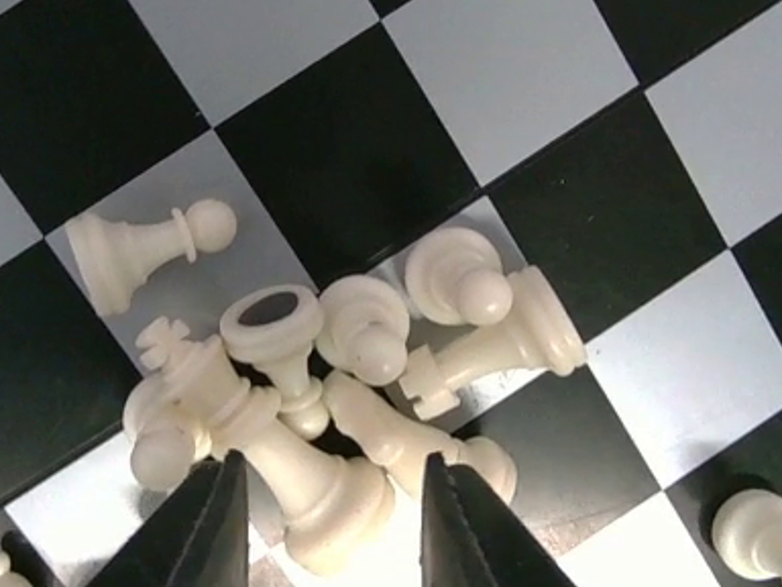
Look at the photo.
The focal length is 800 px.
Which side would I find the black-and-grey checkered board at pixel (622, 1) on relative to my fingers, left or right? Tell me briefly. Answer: I'm going with right.
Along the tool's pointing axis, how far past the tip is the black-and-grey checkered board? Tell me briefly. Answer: Approx. 0.062 meters.
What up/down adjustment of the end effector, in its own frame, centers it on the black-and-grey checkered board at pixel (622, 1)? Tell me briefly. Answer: You'd move 0.049 meters up.
